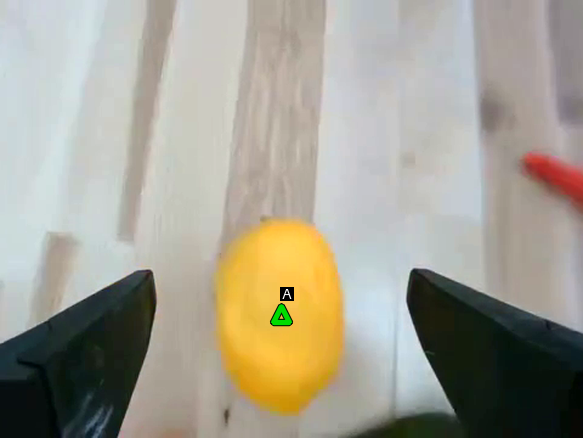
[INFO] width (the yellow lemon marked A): 0.048 m
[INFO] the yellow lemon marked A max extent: 0.075 m
